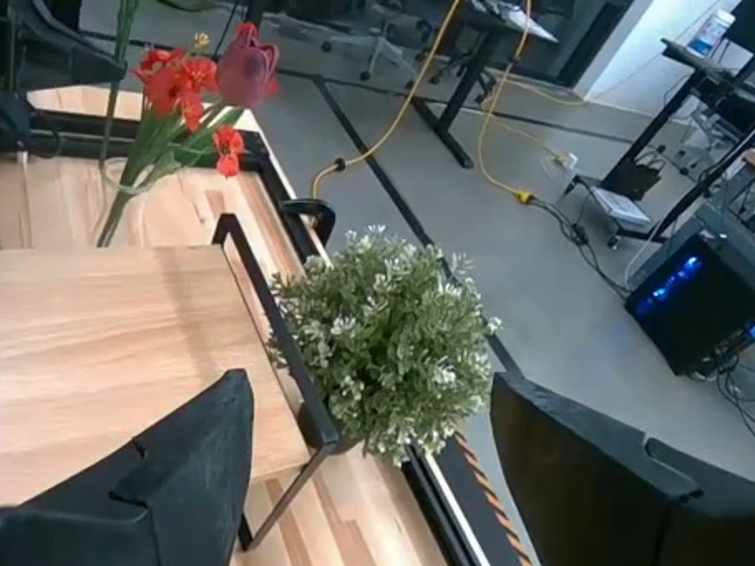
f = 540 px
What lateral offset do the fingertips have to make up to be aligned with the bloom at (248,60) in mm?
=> I'd say 64 mm to the left.
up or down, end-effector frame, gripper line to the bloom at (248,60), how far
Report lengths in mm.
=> About 78 mm up.
